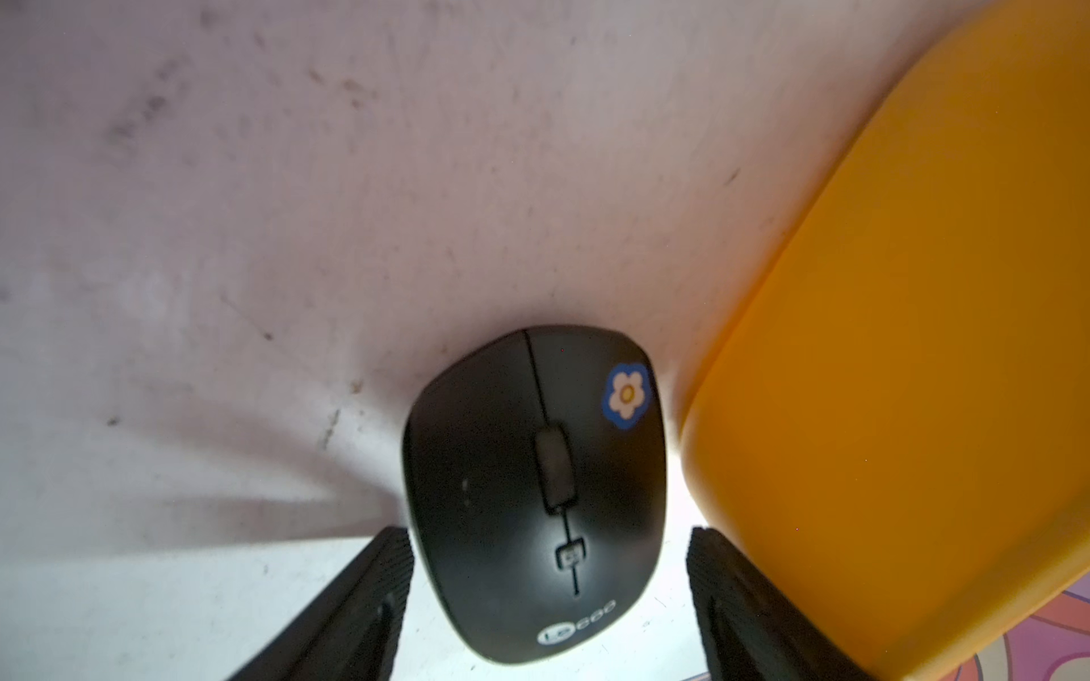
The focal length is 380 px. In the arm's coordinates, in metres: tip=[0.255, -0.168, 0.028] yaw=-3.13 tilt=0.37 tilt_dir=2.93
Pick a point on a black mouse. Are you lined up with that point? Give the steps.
Black mouse: pixel (534, 488)
Going straight down, the gripper lands at: (547, 550)
Error right in the picture ≈ -0.005 m
Error up in the picture ≈ 0.031 m
Picture right, in the arm's axes = (cos(yaw), sin(yaw)) = (cos(-3.13), sin(-3.13)) = (-1.000, -0.012)
Picture up, in the arm's axes = (-sin(yaw), cos(yaw)) = (0.012, -1.000)
Move = error right × picture right + error up × picture up = -0.005 × (-1.000, -0.012) + 0.031 × (0.012, -1.000) = (0.005, -0.031) m
Goal = tip + move = (0.255, -0.168) + (0.005, -0.031) = (0.260, -0.199) m
Length of the move = √(0.005² + (-0.031)²) = 0.031 m
Lined up (within 0.02 m)? 0.031 ≥ 0.02, so no
